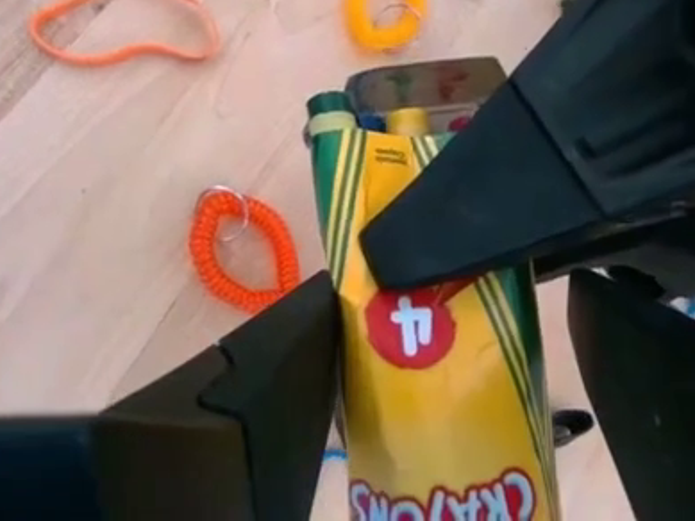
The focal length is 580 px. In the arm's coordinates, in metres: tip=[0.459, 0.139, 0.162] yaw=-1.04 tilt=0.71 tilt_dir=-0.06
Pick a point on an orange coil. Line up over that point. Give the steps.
Orange coil: at (220, 206)
Spot straight below the gripper: (466, 295)
Offset right in the image: about -0.026 m
Offset up in the image: about 0.044 m
Image right, in the arm's axes = (cos(yaw), sin(yaw)) = (cos(-1.04), sin(-1.04)) = (0.506, -0.862)
Image up, in the arm's axes = (-sin(yaw), cos(yaw)) = (0.862, 0.506)
Move = offset right * image right + offset up * image up = -0.026 * (0.506, -0.862) + 0.044 * (0.862, 0.506) = (0.025, 0.045) m
Target = tip + move = (0.459, 0.139) + (0.025, 0.045) = (0.484, 0.184) m
Distance to move = sqrt(0.025^2 + 0.045^2) = 0.051 m
Already lined up (within 0.02 m)? 0.051 >= 0.02, so no
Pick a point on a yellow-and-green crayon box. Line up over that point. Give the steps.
Yellow-and-green crayon box: at (451, 452)
Spot straight below the gripper: (466, 295)
Offset right in the image: about -0.009 m
Offset up in the image: about -0.025 m
Image right, in the arm's axes = (cos(yaw), sin(yaw)) = (cos(-1.04), sin(-1.04)) = (0.506, -0.862)
Image up, in the arm's axes = (-sin(yaw), cos(yaw)) = (0.862, 0.506)
Move = offset right * image right + offset up * image up = -0.009 * (0.506, -0.862) + (-0.025) * (0.862, 0.506) = (-0.026, -0.005) m
Target = tip + move = (0.459, 0.139) + (-0.026, -0.005) = (0.433, 0.134) m
Distance to move = sqrt((-0.026)^2 + (-0.005)^2) = 0.026 m
Already lined up (within 0.02 m)? 0.026 >= 0.02, so no
